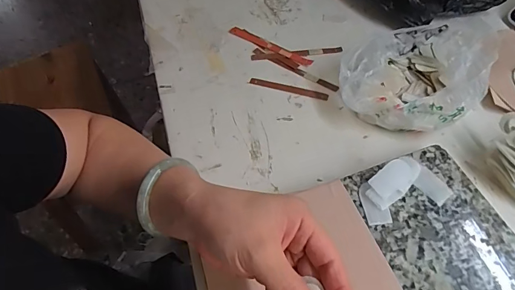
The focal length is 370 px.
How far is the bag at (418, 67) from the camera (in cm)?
45.9
